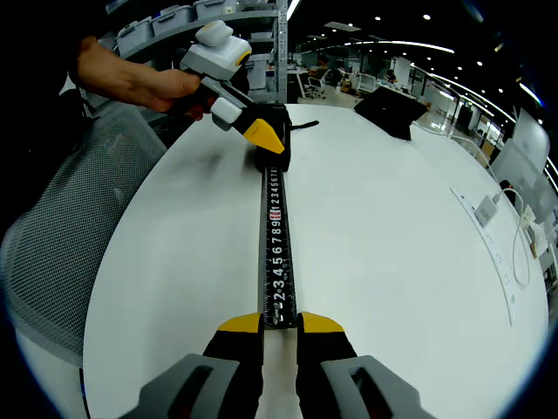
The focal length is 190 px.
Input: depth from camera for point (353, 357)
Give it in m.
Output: 0.058 meters
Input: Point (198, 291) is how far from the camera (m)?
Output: 0.139 meters
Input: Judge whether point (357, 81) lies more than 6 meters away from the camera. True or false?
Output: false
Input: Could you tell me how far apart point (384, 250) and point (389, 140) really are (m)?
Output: 0.327 meters
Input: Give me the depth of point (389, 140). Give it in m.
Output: 0.354 meters
